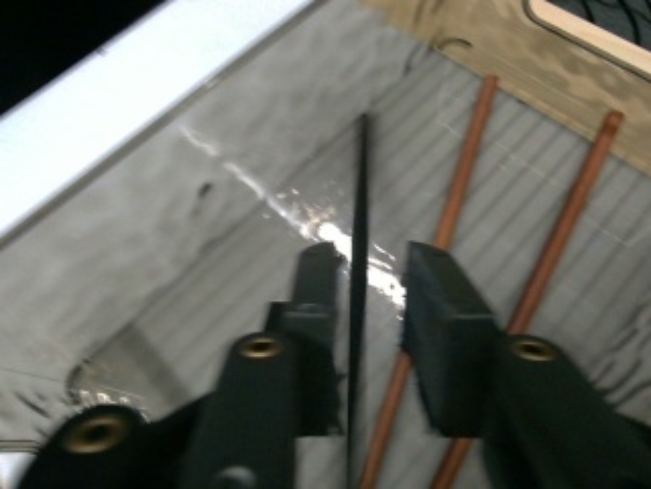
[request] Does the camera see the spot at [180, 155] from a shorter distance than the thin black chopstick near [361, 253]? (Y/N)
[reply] Y
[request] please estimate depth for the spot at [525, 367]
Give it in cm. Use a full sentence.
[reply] The spot at [525, 367] has a depth from the camera of 6.4 cm.
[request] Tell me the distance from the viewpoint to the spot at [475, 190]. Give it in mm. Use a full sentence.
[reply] The z-distance from the camera to the spot at [475, 190] is 199 mm.
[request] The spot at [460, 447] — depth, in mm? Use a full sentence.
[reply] Looking through the camera, the spot at [460, 447] is about 155 mm away.
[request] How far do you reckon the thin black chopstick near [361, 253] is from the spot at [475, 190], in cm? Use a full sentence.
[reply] The estimated distance from the spot at [475, 190] to the thin black chopstick near [361, 253] is 6.0 cm.
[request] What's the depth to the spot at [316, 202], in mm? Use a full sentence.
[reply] In this image, the depth of the spot at [316, 202] is roughly 203 mm.
